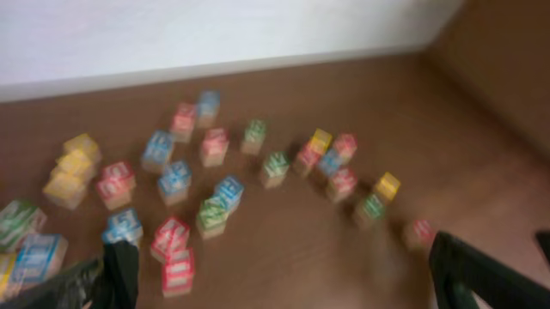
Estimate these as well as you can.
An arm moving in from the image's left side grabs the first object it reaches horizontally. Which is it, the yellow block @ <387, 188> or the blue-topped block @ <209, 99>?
the blue-topped block

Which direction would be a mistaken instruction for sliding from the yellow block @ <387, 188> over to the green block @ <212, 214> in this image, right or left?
right

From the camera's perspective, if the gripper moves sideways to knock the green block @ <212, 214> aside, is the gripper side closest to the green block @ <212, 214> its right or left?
left

